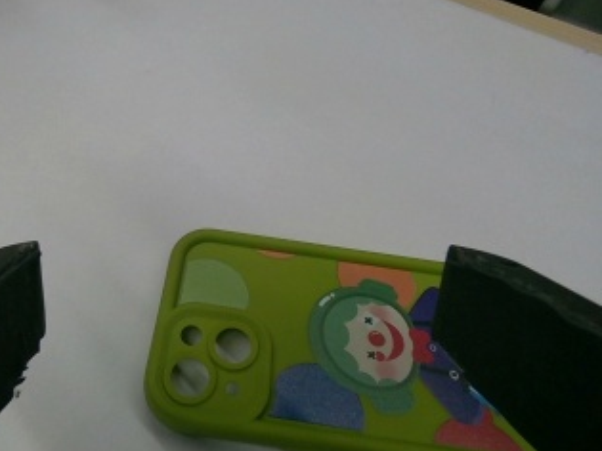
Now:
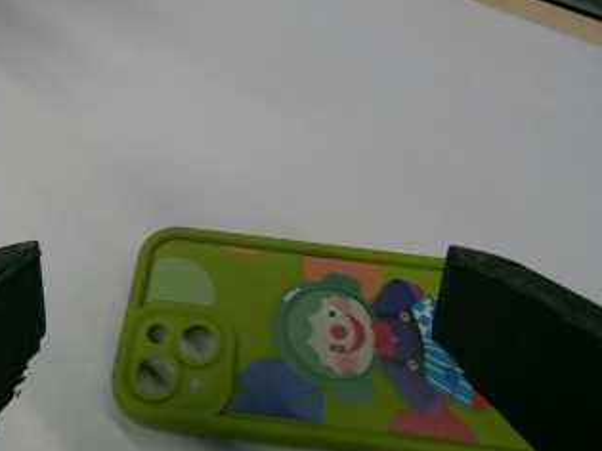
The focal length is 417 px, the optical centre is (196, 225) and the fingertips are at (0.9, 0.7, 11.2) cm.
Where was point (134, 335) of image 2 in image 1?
[168, 336]
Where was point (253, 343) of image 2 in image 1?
[289, 347]
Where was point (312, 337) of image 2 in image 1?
[349, 343]
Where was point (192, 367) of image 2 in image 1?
[226, 371]
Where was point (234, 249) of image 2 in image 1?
[267, 252]
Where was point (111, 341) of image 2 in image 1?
[143, 341]
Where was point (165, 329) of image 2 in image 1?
[198, 331]
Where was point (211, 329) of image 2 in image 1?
[245, 332]
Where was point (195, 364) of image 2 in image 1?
[230, 367]
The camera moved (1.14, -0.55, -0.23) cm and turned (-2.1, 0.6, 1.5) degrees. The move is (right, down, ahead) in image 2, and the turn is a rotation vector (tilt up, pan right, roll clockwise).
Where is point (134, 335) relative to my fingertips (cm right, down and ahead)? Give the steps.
Same point in image 1: (168, 336)
Lens distortion: small
Corrected for the turn = (168, 336) rotated by (2.1, -0.6, -1.5) degrees = (167, 321)
Shift in x = 167 - 134 = 33 px
Pixels from centre = 167 - 196 = -29 px
Depth = (focal length * move right - pixels from centre * move ahead) / shift = (417 * 1.14 - (-29) * (-0.23)) / 33 = (475.38 - 6.67) / 33 = 468.71 / 33 = 14.2 cm
Right of the camera = (x - centre x) * depth / focal length = (134 - 196) * 14.2 / 417 = -2.1 cm
Down from the camera = (y - centre y) * depth / focal length = (335 - 225) * 14.2 / 417 = 3.7 cm
Offset = (right, down, depth) - fingertips = (-2.1, 3.7, 14.2) - (0.9, 0.7, 11.2) = (-3.0, 3.0, 3.0) cm
Between the fingers? no
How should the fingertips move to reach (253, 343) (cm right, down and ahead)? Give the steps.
Same point in image 1: (289, 347)
Lens distortion: small
Corrected for the turn = (289, 347) rotated by (2.1, -0.6, -1.5) degrees = (286, 328)
Shift in x = 286 - 253 = 33 px
Pixels from centre = 286 - 196 = 90 px
Depth = (focal length * move right - pixels from centre * move ahead) / shift = (417 * 1.14 - 90 * (-0.23)) / 33 = (475.38 - (-20.7)) / 33 = 496.08 / 33 = 15.0 cm
Right of the camera = (x - centre x) * depth / focal length = (253 - 196) * 15.0 / 417 = 2.1 cm
Down from the camera = (y - centre y) * depth / focal length = (343 - 225) * 15.0 / 417 = 4.2 cm
Offset = (right, down, depth) - fingertips = (2.1, 4.2, 15.0) - (0.9, 0.7, 11.2) = (1.2, 3.5, 3.8) cm
Between the fingers? no
